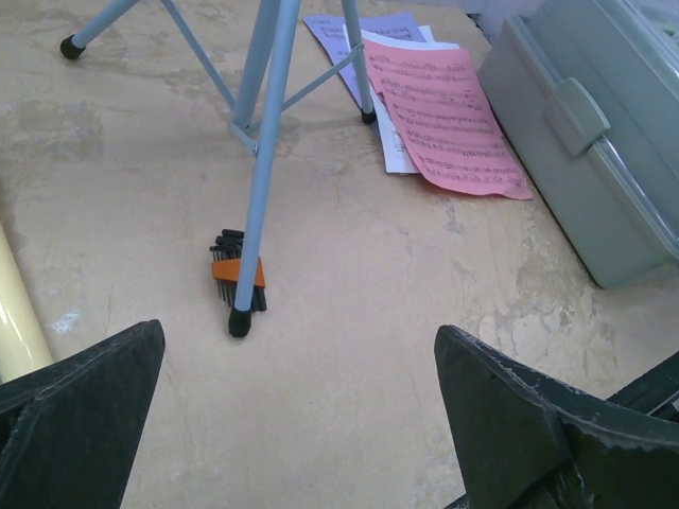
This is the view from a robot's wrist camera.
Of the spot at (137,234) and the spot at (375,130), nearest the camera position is the spot at (137,234).
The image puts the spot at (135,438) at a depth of 4.9 in.
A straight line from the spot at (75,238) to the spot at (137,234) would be 2.0 in long.
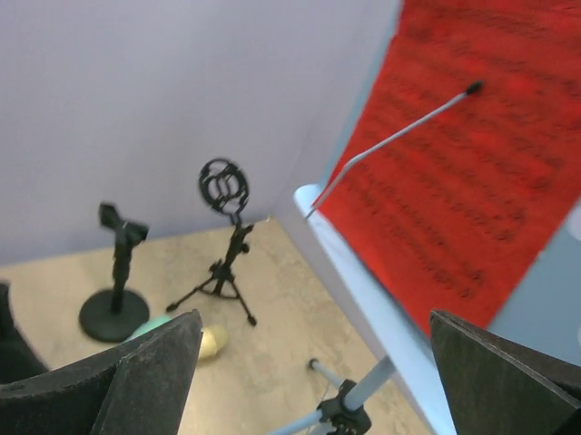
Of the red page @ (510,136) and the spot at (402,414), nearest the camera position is the red page @ (510,136).
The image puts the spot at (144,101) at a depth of 26.3 in.
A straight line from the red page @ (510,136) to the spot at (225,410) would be 24.0 in long.
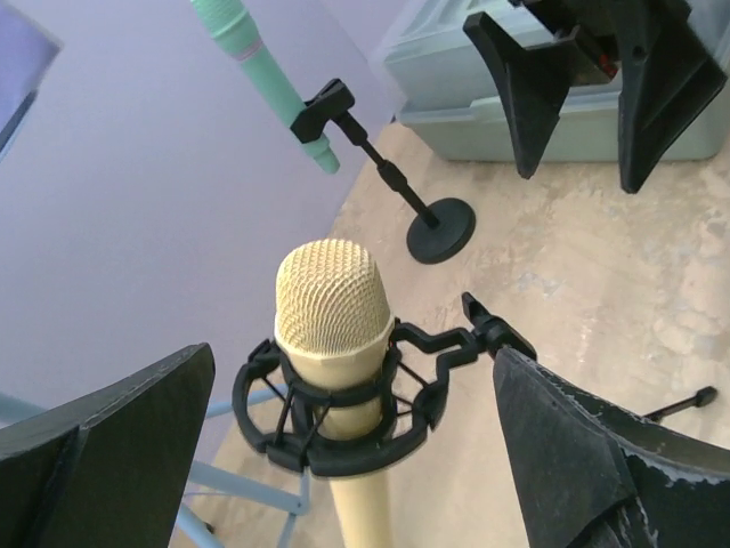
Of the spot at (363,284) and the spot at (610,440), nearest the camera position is the spot at (610,440).
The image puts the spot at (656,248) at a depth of 19.8 in.
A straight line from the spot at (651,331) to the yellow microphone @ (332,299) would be 15.8 in long.
